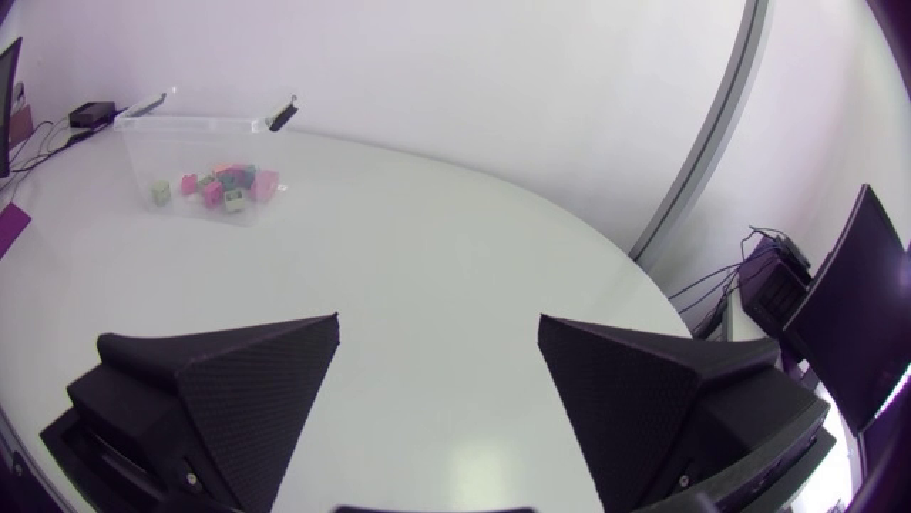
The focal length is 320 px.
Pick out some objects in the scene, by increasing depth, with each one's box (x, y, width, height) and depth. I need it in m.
- clear plastic box: [114, 88, 183, 137], 0.332 m
- pink cube: [202, 181, 21, 27], 0.385 m
- green cube: [223, 190, 23, 22], 0.399 m
- pink cube: [249, 170, 30, 32], 0.457 m

